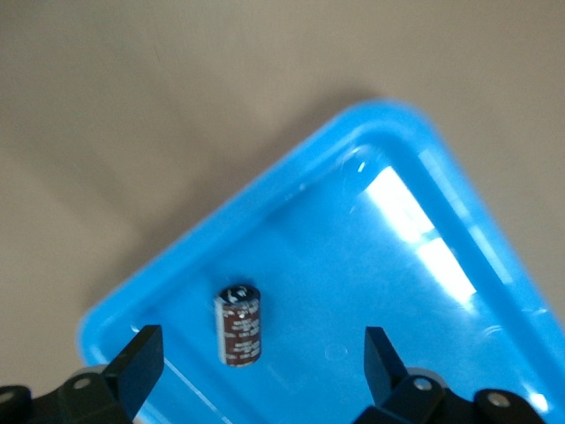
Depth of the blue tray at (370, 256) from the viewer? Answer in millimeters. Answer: 224 millimeters.
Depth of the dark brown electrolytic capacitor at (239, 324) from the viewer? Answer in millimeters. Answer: 213 millimeters.
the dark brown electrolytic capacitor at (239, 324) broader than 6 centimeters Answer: No.
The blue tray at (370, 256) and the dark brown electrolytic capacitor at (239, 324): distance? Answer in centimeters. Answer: 9.4 centimeters.
